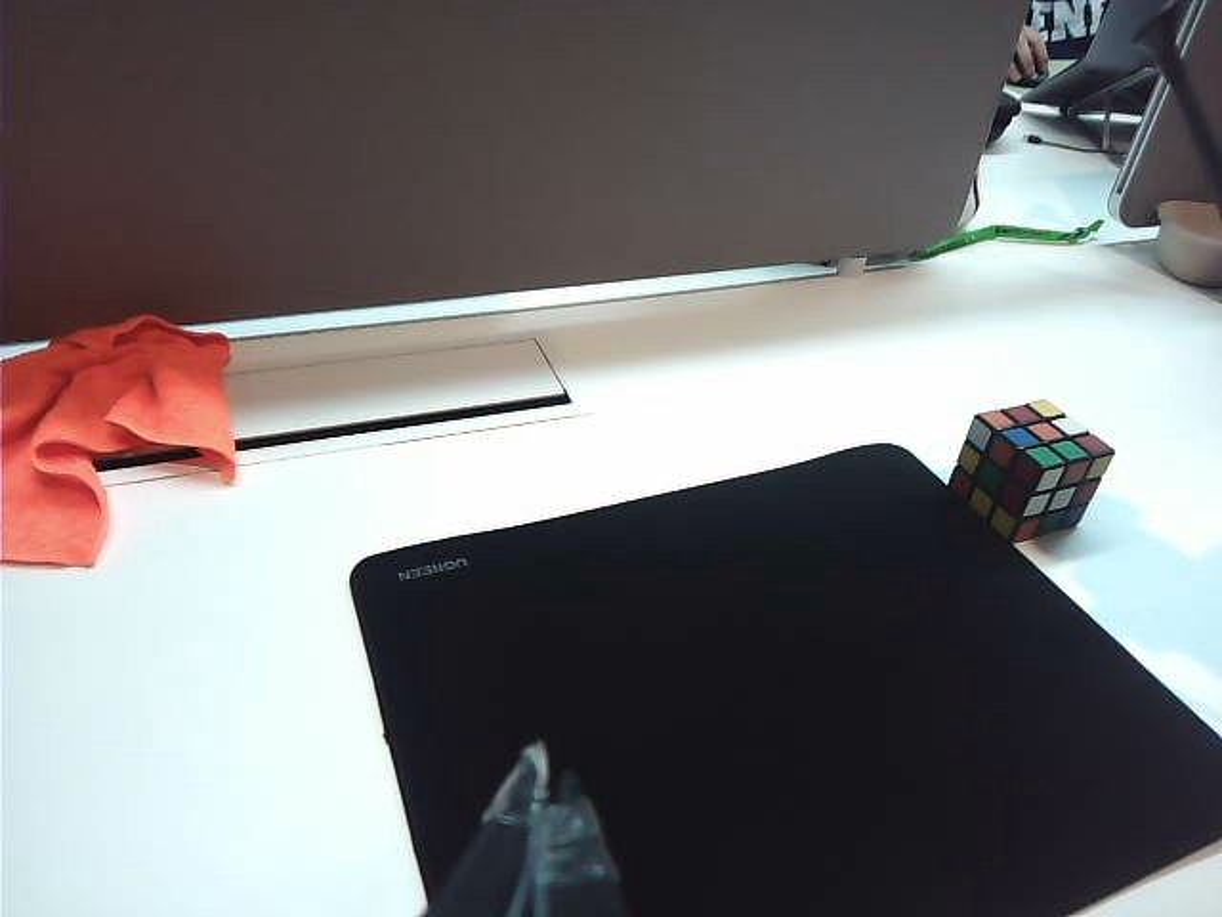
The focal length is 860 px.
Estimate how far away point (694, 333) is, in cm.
69.2
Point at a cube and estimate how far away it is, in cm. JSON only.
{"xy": [1032, 469], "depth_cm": 48.8}
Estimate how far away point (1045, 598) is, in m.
0.48
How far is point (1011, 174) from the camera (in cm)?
106.7
